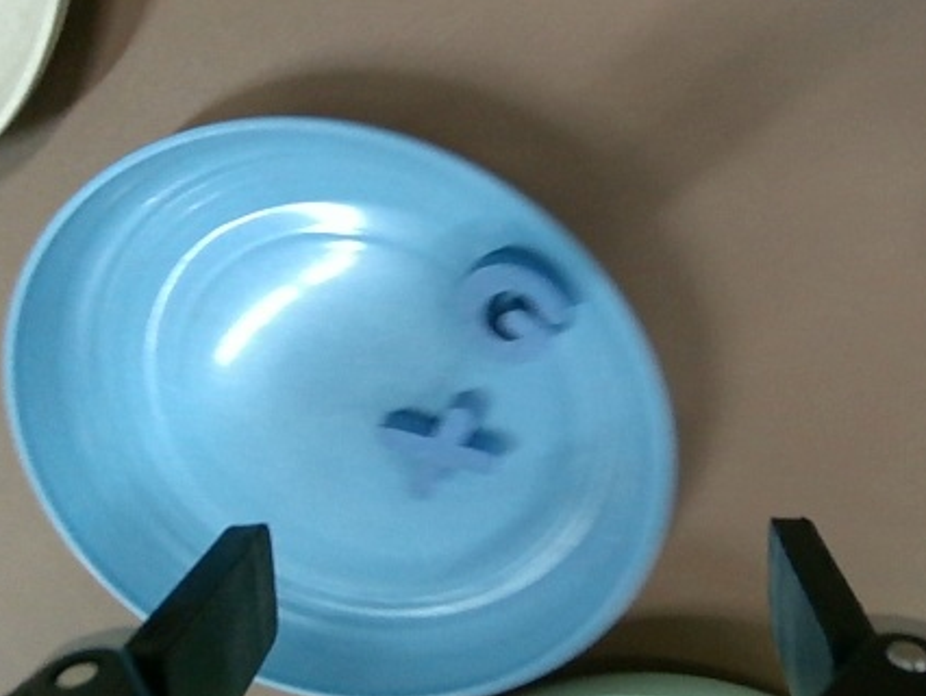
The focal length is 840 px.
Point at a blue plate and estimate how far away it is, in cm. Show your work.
Location: (303, 327)
Opposite edges: (38, 246), (646, 571)
Size in the image = √((646 - 38)² + (571 - 246)²) = 689 px
Physical size ≈ 19.1 cm
Depth = focal length × physical size / size in the image = 840 × 19.1 / 689 = 23.3 cm
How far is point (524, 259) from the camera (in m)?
0.23
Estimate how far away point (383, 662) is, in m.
0.28
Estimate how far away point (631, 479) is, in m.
0.25
